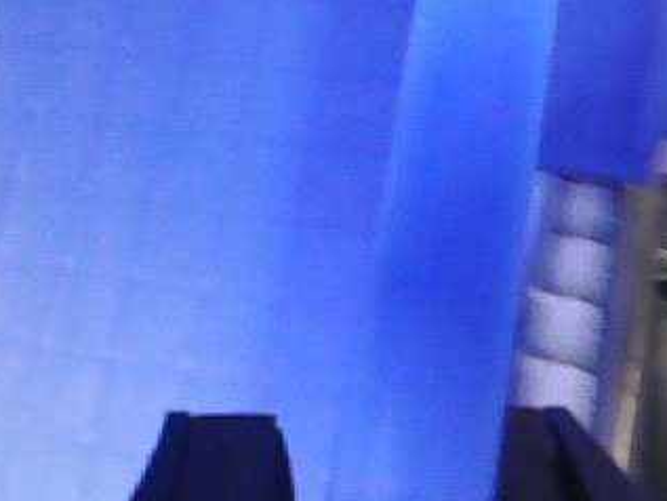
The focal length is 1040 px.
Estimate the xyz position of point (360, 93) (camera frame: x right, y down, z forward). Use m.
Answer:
(0.008, -0.044, 0.288)

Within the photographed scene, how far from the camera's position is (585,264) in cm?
46.3

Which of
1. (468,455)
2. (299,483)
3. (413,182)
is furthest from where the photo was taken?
(299,483)

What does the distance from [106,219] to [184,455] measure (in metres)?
0.187

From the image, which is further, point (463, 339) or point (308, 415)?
point (308, 415)

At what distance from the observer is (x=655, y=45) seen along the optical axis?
1.229 feet

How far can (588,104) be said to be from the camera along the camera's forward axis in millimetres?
422

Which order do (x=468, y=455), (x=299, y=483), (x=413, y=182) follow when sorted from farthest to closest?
(x=299, y=483) → (x=413, y=182) → (x=468, y=455)

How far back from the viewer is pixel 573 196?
0.480 meters

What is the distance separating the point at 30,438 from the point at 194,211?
0.231 feet

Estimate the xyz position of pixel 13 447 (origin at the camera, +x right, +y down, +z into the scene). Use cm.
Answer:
(-8.0, 4.9, 26.6)

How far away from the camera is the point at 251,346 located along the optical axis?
0.265m

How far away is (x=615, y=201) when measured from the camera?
18.92 inches

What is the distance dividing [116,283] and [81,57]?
7.0 cm

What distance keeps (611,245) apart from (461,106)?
350mm

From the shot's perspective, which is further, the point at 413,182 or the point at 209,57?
the point at 209,57

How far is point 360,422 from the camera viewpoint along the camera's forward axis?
11.1 cm

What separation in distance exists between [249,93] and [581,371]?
0.216 meters

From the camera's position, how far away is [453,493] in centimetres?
9.9

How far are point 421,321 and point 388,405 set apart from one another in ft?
0.040

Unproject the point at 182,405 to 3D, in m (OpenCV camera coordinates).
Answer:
(-0.036, 0.037, 0.255)

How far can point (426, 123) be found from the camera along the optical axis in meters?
0.136
